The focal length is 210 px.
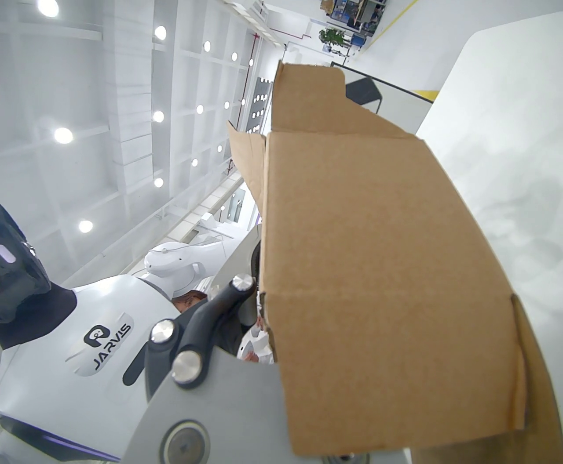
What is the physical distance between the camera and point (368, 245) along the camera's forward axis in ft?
0.214

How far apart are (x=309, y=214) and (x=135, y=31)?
17.662 feet

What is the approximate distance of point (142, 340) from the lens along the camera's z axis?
330mm

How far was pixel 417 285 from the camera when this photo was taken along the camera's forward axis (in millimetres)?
60

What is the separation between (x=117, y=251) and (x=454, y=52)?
6.104 metres

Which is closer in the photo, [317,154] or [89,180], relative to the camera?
[317,154]

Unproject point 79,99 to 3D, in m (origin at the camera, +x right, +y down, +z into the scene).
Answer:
(-3.403, -2.064, 3.348)

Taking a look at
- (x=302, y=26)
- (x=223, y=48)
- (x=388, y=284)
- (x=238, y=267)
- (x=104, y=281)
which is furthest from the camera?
(x=223, y=48)

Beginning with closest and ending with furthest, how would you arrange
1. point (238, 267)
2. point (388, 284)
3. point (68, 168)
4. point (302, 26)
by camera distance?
point (388, 284) < point (238, 267) < point (68, 168) < point (302, 26)

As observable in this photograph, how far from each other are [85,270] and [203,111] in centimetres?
459.8

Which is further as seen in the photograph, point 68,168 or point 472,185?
point 68,168

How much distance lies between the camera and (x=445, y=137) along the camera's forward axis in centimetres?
37.4

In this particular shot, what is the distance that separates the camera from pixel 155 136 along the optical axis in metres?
4.858

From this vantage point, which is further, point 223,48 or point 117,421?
point 223,48

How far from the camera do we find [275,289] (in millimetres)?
57

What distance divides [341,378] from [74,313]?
0.456 metres

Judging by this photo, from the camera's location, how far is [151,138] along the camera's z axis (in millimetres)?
4751

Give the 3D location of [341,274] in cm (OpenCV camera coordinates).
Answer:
(1.8, 1.6, 6.0)

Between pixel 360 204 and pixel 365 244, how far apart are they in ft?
0.055

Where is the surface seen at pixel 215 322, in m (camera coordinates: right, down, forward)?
(-0.020, 0.034, 0.067)

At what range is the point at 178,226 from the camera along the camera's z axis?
5941mm

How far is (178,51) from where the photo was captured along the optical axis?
4229 mm

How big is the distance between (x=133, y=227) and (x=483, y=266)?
5.898 metres
